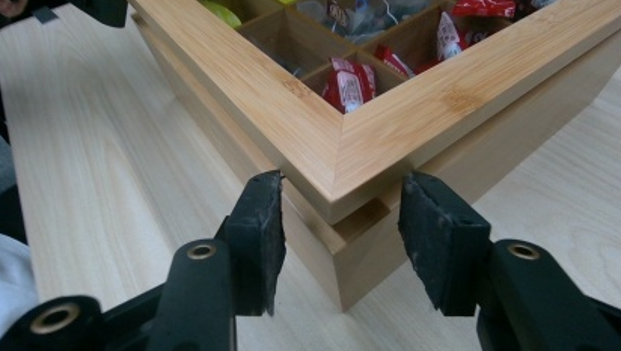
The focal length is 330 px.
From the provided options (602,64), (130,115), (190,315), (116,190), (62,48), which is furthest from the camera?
(62,48)

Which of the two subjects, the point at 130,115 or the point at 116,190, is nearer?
the point at 116,190

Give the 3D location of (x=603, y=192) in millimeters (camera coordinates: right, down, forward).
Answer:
(169, 10, 186)

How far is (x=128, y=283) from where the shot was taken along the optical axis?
0.187m

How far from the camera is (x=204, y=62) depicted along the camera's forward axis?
0.126 metres

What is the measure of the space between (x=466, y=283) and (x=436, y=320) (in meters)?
0.101

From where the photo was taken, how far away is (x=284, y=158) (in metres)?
0.090

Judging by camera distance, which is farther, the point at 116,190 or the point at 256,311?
the point at 116,190

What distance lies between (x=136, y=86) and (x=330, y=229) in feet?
0.934

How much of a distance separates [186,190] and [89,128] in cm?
12.4

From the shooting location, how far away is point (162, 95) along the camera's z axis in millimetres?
290

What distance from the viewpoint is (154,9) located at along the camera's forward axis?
16.9 cm

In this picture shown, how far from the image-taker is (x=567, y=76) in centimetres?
14.4

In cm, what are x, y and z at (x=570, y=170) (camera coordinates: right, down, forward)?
(15.8, -0.3, 19.6)

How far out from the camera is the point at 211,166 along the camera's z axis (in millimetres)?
233

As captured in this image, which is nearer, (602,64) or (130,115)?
(602,64)

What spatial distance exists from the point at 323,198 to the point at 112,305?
0.537 feet

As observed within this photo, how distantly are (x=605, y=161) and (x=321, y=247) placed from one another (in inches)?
8.08

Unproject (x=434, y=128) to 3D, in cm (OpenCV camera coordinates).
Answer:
(3.5, -1.3, 9.1)

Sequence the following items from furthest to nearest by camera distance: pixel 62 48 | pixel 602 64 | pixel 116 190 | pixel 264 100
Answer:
pixel 62 48, pixel 116 190, pixel 602 64, pixel 264 100

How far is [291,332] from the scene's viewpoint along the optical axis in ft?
0.529

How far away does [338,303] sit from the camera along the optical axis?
0.154 metres

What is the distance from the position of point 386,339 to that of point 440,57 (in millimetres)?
142
